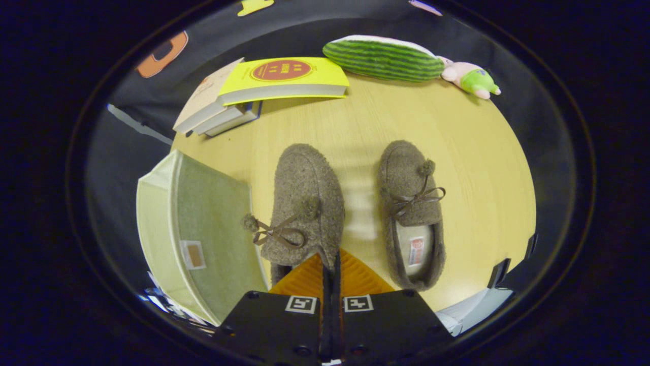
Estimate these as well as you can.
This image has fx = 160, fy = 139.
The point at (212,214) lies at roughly 0.171 m from the camera.
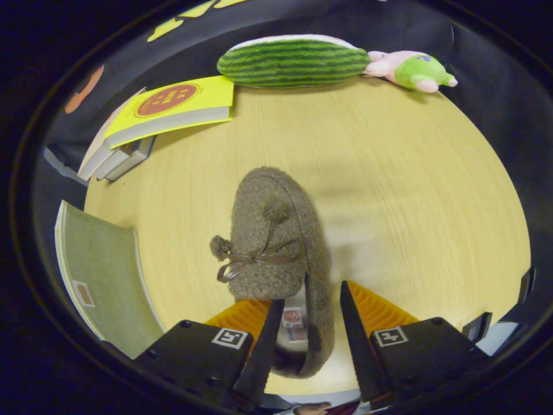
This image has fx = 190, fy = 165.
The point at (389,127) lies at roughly 0.242 m from the camera.
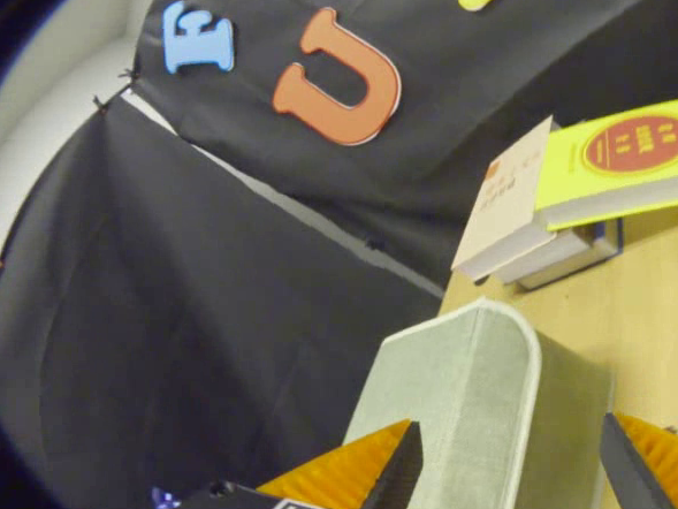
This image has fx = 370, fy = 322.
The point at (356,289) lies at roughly 1.096 m from the camera.
